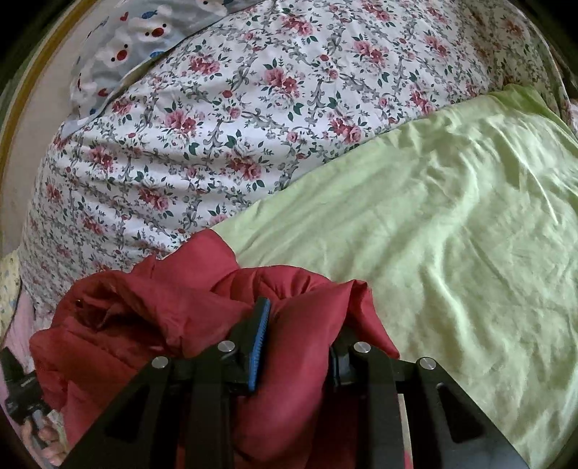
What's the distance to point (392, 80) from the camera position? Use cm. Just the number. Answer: 23.7
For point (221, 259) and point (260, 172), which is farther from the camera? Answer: point (260, 172)
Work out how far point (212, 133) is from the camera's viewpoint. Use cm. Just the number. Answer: 24.9
